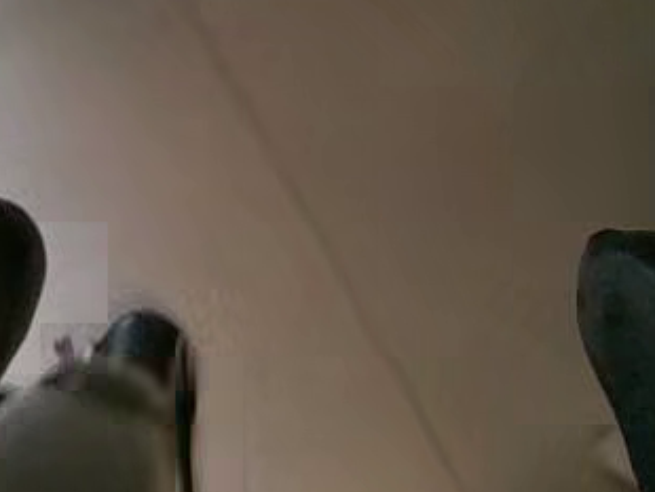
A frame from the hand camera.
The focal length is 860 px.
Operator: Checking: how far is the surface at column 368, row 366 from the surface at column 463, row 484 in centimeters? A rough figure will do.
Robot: 12
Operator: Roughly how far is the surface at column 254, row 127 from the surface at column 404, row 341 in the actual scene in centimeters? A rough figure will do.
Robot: 20
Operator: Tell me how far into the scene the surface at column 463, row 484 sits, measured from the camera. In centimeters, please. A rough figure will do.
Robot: 71
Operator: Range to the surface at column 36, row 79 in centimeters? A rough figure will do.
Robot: 63
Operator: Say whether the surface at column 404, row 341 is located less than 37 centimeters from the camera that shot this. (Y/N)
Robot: N
